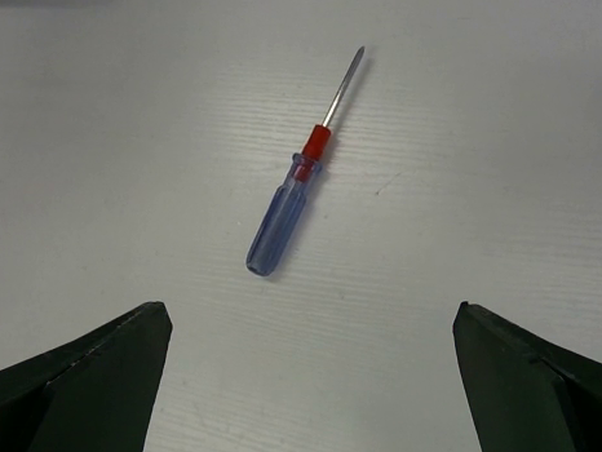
The distance between the lens and the blue screwdriver located at 293,200 is 32.0 centimetres.
Of the pair point 51,394 and point 548,209, the one farther out is point 548,209.
From the camera's viewpoint, the farther of point 531,413 and point 556,26 is point 556,26.
The photo places point 301,350 at a depth of 32.3 centimetres.
The direct distance between point 158,189 and the blue screwdriver located at 293,200 works out to 11.0 centimetres.
